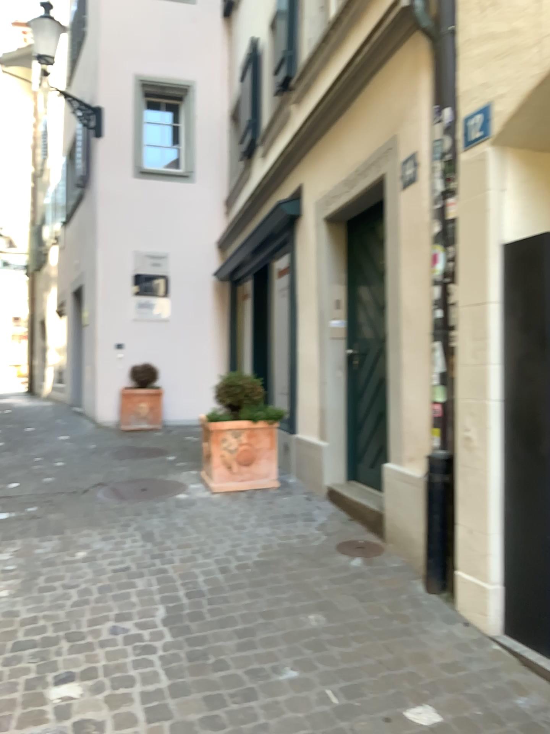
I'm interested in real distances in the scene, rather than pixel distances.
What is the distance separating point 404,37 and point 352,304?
1.89m

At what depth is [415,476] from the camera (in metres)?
3.31

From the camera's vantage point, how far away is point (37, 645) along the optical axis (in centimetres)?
255

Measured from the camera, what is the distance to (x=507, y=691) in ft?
7.56

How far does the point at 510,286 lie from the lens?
2658mm

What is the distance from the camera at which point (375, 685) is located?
2303 millimetres

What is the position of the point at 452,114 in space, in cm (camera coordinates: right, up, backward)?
(85, 120, -296)

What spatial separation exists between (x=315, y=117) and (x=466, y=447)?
285 cm

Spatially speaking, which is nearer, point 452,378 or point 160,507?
point 452,378

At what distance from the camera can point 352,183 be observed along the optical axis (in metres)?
4.22

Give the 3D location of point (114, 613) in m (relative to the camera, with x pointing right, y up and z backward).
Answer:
(-0.74, -1.13, -2.81)

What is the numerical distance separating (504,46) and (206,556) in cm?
293

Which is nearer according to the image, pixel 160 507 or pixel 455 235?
pixel 455 235

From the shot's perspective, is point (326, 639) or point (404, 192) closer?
point (326, 639)

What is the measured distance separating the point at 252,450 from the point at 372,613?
7.28 feet

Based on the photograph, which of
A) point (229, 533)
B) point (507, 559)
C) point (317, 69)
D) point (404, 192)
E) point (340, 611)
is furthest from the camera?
point (317, 69)

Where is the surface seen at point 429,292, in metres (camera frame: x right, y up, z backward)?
(0.80, 0.38, -3.22)

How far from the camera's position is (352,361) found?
15.5ft

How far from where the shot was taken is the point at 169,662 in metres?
2.43

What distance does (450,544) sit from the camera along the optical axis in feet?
9.96

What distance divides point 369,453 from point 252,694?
101 inches

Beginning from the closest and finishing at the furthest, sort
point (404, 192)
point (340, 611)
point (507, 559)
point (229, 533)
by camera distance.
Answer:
point (507, 559) < point (340, 611) < point (404, 192) < point (229, 533)

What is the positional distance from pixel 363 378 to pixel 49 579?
8.37 feet
